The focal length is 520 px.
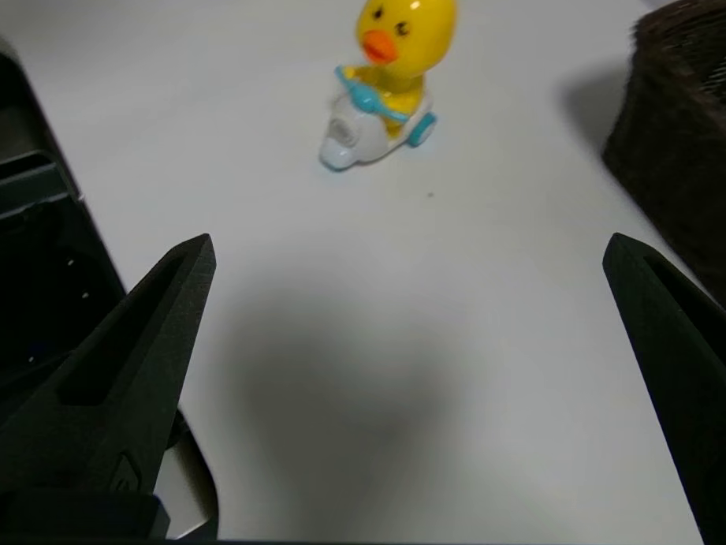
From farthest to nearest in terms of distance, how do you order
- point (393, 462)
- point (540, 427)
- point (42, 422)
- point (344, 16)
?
point (344, 16), point (540, 427), point (393, 462), point (42, 422)

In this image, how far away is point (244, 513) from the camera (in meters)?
0.236

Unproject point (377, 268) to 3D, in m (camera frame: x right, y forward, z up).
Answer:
(0.009, 0.317, 0.002)

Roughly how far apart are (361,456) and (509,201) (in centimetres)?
21.1

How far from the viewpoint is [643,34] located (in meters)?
0.331

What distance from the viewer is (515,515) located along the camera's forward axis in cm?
26.4

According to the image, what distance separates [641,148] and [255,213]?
275 mm

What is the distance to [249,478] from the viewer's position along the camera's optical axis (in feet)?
0.799

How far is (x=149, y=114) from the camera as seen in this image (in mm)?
331

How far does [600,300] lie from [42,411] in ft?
1.122

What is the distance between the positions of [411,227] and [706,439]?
262 millimetres

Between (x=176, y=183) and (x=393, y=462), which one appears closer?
(x=393, y=462)

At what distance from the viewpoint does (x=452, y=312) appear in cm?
31.5

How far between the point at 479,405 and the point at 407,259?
0.324ft

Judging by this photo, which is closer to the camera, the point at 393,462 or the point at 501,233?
the point at 393,462

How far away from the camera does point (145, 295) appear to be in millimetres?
101

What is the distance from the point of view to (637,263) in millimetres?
112

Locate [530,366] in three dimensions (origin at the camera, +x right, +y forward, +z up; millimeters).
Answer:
(101, 309, -57)

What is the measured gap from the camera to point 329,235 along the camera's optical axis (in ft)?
1.055

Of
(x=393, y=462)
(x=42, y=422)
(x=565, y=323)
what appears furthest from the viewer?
(x=565, y=323)

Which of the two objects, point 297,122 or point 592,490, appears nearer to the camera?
point 592,490

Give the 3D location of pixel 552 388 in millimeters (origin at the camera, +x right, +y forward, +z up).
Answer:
(113, 306, -69)

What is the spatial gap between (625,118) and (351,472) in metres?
0.305
